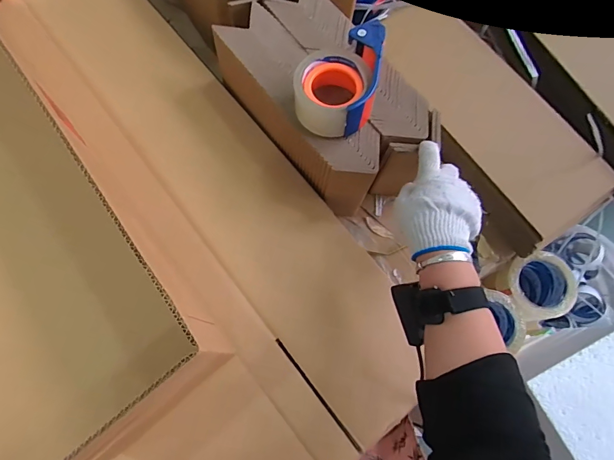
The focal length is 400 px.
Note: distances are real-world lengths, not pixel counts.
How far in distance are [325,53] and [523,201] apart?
37.1 cm

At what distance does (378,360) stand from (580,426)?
23.9 cm

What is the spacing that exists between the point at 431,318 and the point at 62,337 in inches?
18.13

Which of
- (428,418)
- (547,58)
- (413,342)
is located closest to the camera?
(428,418)

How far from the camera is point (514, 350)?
63.4 cm

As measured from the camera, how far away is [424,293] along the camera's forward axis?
0.428m

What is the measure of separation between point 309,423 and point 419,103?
44.0 cm

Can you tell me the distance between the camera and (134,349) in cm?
50.1

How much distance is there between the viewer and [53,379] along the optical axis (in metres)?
0.509

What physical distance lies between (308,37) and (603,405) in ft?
1.956

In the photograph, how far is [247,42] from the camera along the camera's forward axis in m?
0.579

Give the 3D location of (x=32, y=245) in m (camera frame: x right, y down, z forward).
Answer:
(-0.385, 0.022, 0.566)

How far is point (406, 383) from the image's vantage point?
1.578ft

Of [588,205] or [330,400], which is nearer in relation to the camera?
[330,400]

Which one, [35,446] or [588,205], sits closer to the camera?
[35,446]

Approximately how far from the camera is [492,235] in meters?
0.670

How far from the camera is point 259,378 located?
51.1 centimetres

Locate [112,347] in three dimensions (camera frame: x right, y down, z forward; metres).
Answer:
(-0.244, 0.148, 0.507)

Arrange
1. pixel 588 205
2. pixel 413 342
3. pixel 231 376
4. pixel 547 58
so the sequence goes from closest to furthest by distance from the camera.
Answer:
pixel 413 342, pixel 231 376, pixel 588 205, pixel 547 58

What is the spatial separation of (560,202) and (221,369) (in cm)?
53.4

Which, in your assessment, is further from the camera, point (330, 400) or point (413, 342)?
point (330, 400)

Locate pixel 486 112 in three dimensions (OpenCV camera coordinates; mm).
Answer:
(313, -204, 705)

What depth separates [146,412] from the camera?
499 mm
